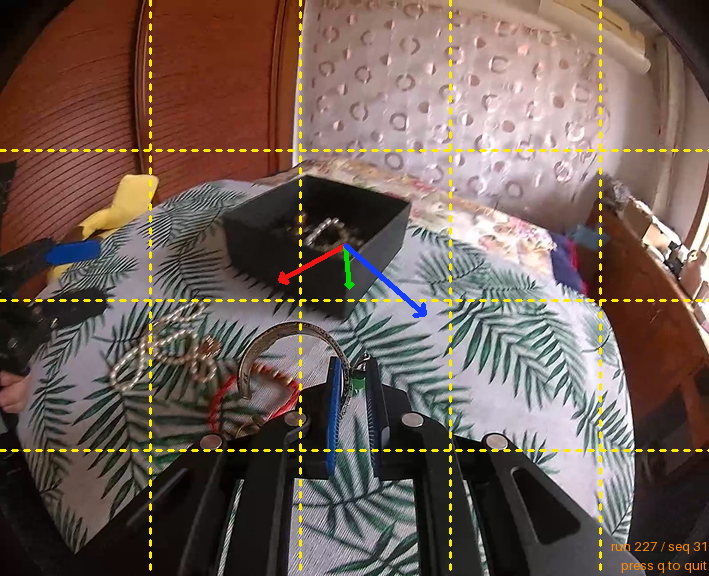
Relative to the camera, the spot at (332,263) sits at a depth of 17.6 cm.
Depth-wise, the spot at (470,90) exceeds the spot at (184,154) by 56.2 cm.
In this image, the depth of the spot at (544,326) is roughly 22.2 cm.
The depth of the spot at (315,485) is 12.0 cm.
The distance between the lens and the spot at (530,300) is 24.9 cm.
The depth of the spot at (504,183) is 163.5 cm.
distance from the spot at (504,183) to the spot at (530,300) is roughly 185.7 cm
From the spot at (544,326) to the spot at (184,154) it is 112.6 cm.
